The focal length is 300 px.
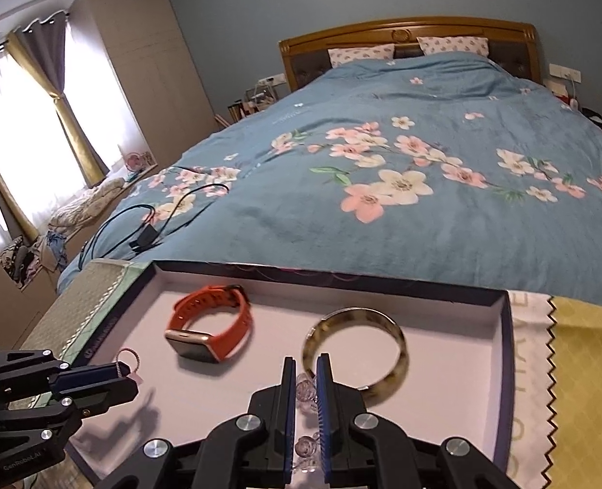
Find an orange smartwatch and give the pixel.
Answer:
(210,331)

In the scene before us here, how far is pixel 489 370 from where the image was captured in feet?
0.422

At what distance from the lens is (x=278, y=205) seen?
454 millimetres

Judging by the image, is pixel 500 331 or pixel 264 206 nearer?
pixel 500 331

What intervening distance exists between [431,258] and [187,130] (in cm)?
263.7

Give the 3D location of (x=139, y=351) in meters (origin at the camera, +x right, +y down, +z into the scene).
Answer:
(-0.139, 0.086, 0.215)

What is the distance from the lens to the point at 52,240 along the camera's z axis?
4.930 ft

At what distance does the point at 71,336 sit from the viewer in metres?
0.263

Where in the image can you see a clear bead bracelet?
[306, 393]

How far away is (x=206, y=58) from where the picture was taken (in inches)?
89.72

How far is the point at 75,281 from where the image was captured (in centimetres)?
37.9

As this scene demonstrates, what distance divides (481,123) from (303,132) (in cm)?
51.6

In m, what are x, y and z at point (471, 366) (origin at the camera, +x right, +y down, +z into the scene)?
(0.095, 0.064, 0.135)

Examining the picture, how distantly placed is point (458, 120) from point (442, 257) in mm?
637

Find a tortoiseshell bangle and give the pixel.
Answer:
[359, 350]

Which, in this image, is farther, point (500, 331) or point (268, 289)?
point (268, 289)

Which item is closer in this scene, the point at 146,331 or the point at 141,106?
the point at 146,331

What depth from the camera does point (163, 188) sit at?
2.959 feet

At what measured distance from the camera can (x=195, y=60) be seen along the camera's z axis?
2.327 m

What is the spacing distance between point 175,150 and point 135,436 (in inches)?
102.23
